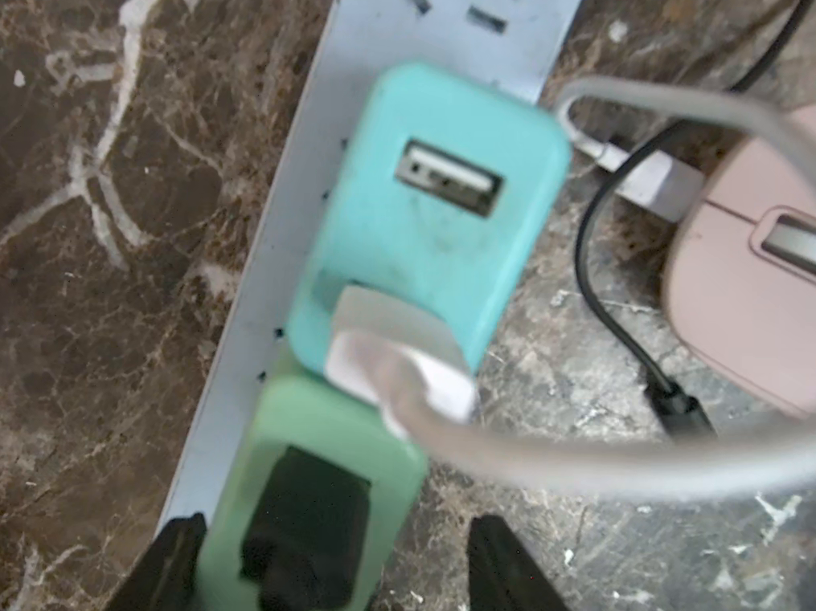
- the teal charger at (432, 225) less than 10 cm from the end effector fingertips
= yes
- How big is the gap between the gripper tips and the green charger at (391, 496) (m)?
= 0.031
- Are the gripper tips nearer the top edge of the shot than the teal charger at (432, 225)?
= no
